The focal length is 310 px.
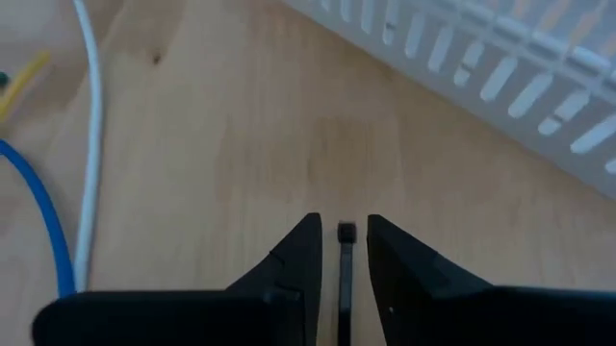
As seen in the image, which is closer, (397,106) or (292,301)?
(292,301)

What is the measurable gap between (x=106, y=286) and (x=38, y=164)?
2.99 inches

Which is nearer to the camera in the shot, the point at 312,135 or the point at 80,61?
the point at 312,135

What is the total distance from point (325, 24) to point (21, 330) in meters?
0.20

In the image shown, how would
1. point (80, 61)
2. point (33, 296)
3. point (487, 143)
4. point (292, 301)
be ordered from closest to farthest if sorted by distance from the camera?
point (292, 301), point (33, 296), point (487, 143), point (80, 61)

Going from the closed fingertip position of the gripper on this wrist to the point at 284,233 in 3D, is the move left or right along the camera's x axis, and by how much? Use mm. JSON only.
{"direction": "left", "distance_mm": 22}

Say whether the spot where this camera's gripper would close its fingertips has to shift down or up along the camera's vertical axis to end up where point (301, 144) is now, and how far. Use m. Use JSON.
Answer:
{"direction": "up", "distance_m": 0.033}

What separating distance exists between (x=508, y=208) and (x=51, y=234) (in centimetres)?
19.7

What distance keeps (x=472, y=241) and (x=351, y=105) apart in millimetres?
86

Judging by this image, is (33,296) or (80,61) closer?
(33,296)

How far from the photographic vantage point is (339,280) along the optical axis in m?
0.12

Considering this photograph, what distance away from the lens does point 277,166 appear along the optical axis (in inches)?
5.83

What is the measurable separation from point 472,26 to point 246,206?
0.388 feet

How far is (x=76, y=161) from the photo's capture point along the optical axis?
0.15 metres

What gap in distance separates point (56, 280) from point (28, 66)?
0.427 feet

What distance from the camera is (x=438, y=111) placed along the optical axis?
0.525 ft

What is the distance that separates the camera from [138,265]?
0.421 ft

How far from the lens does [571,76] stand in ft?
0.36

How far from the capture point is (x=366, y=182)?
143 mm

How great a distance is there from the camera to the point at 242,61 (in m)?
0.18

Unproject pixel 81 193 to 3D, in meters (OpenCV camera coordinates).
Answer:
(-0.107, 0.009, 0.143)

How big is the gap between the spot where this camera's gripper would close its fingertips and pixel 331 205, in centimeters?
3.0

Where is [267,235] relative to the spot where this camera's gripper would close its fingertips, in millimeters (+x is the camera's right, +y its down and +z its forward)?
(-29, 8, 24)

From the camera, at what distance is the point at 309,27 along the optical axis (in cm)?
19.0

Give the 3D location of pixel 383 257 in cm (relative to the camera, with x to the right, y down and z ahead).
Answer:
(1.9, 2.1, 8.0)

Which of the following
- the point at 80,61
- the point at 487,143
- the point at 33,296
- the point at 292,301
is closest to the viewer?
the point at 292,301

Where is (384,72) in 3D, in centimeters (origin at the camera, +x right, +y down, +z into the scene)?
(4.1, -5.7, 17.3)
